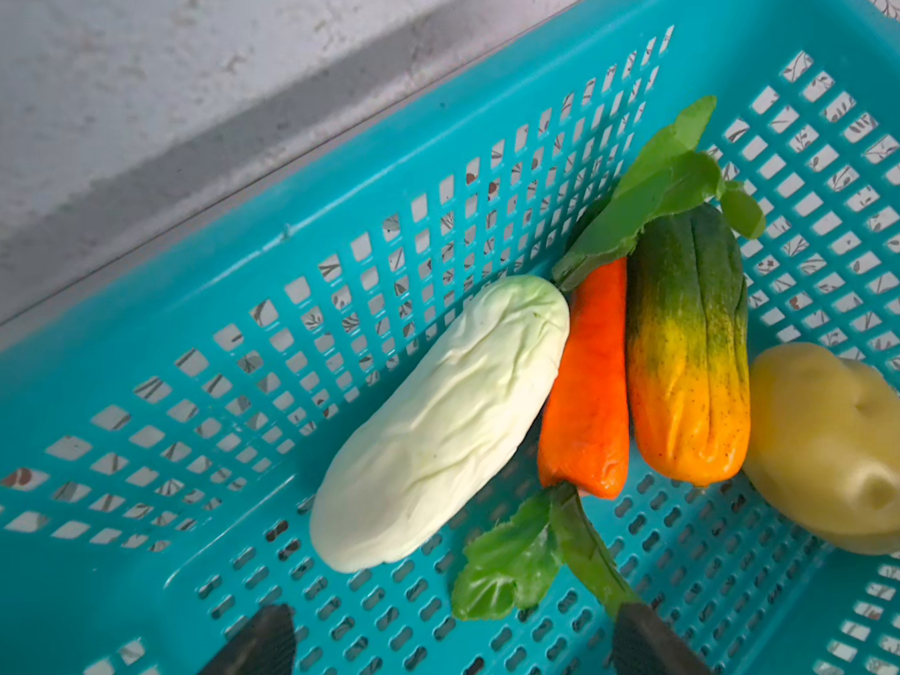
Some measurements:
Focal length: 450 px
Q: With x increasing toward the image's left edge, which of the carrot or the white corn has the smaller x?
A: the carrot
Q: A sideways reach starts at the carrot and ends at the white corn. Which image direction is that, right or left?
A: left
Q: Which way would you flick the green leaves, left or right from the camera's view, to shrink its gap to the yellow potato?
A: right
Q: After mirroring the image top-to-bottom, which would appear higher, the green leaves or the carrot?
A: the green leaves
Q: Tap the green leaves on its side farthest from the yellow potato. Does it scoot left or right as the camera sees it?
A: right
